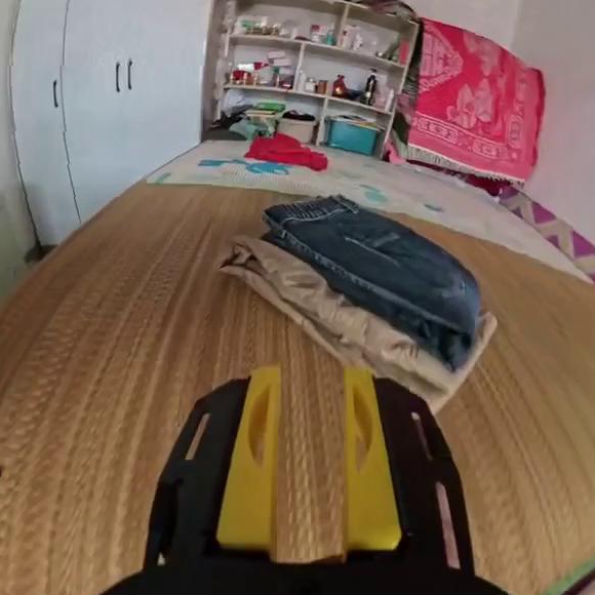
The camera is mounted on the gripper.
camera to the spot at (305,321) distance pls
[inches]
25.3 in.

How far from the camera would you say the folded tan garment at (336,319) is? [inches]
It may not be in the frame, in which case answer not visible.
24.2 in.

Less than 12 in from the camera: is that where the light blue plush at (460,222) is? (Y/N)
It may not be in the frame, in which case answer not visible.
not visible

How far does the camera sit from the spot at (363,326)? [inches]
23.6 in.

